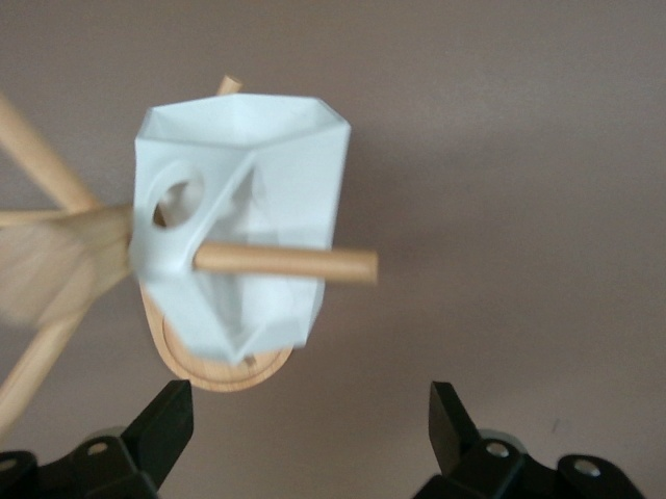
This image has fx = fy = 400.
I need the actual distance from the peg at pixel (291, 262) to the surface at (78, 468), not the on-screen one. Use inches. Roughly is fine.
Approximately 3 in.

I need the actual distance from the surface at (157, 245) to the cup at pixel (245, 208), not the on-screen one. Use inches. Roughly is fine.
Approximately 1 in.

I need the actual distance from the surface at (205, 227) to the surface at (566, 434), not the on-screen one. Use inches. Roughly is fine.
Approximately 22 in.

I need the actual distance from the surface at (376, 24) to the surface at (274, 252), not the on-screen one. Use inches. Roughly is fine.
Approximately 13 in.

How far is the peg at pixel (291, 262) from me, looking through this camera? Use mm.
Approximately 119 mm.

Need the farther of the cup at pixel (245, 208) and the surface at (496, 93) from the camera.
The surface at (496, 93).

